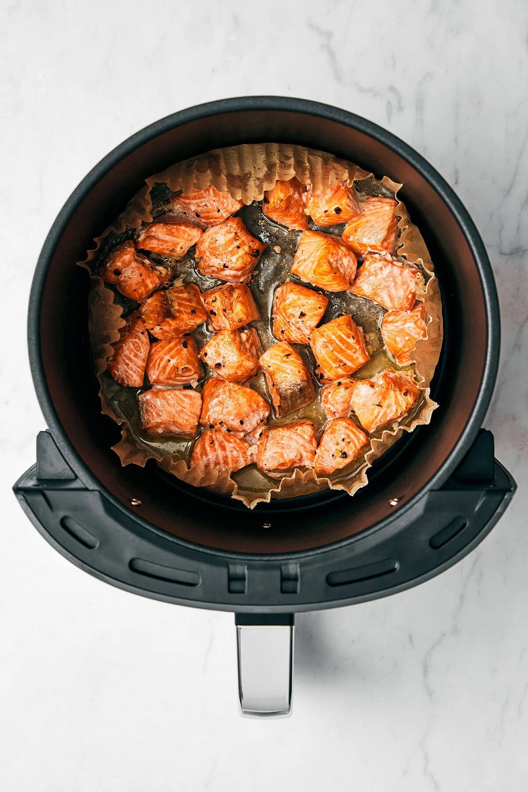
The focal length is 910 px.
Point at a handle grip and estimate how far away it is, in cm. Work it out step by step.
Pixel: (265, 664)
Edges: (264, 614), (267, 716)
Apparent size = sqrt((267 - 264)^2 + (716 - 614)^2) = 102 px
Actual size: about 5.1 cm
Distance from the camera = focal length * actual size / apparent size = 910 * 5.1 / 102 = 45.5 cm
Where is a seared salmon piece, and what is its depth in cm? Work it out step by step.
Pixel: (130, 353)
Edges: (125, 385), (137, 311)
Apparent size = sqrt((137 - 125)^2 + (385 - 311)^2) = 75 px
Actual size: about 4.2 cm
Distance from the camera = focal length * actual size / apparent size = 910 * 4.2 / 75 = 51.0 cm
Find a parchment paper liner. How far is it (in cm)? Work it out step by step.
Pixel: (252, 188)
Edges: (255, 146), (267, 501)
Apparent size = sqrt((267 - 255)^2 + (501 - 146)^2) = 355 px
Actual size: about 19.6 cm
Distance from the camera = focal length * actual size / apparent size = 910 * 19.6 / 355 = 50.2 cm
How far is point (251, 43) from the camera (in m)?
0.521
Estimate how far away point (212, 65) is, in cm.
52.2
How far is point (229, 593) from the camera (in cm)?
43.1
